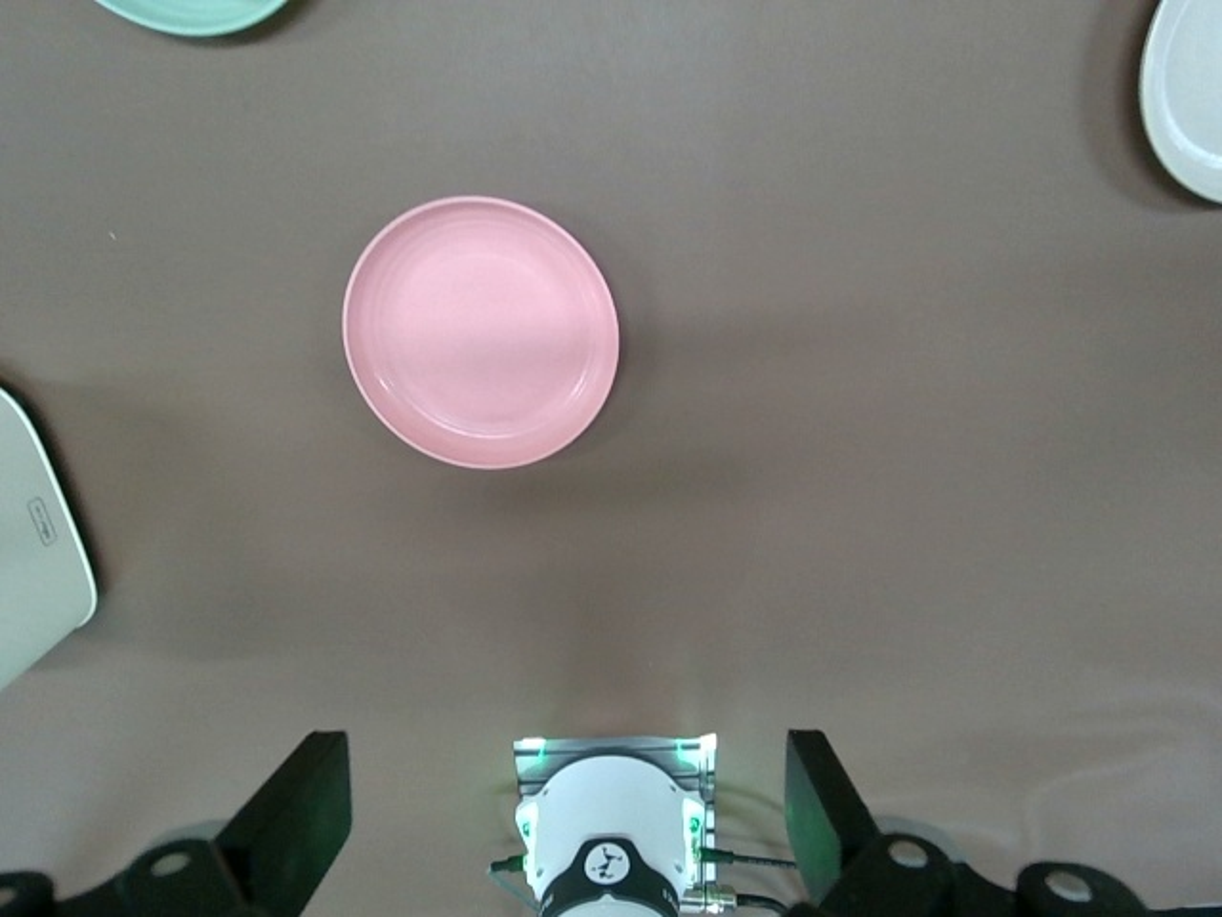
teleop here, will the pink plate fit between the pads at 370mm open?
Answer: yes
